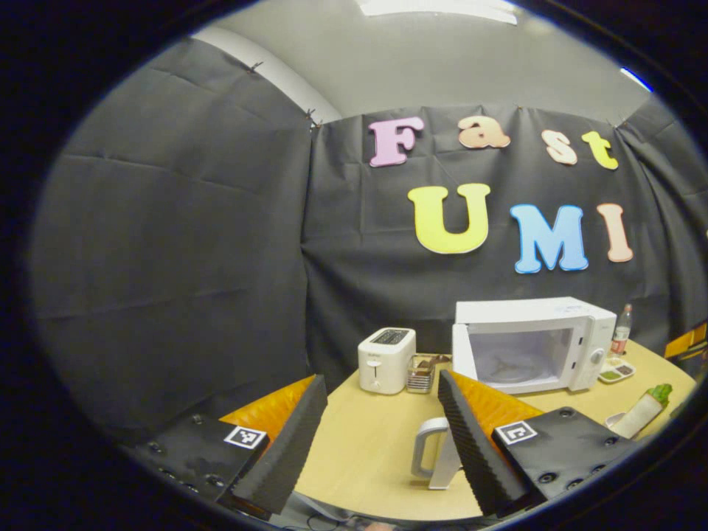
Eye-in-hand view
Find the distance between the spot at pixel (257, 172) and the camera. Answer in inches. Digits only.
33.2
What distance separates the spot at pixel (400, 359) from the spot at pixel (501, 156) (inches)? Digits only.
41.6
Does the spot at pixel (254, 283) or the spot at pixel (400, 359) sit farther from the camera?
spot at pixel (254, 283)
Depth reading at the spot at pixel (460, 220) (inches)? Digits only.
35.0
The spot at pixel (345, 283) and the spot at pixel (472, 168): distance (inches)? Digits only.
32.6
camera to the spot at pixel (472, 168) distance pls
Answer in inches. Digits only.
34.7
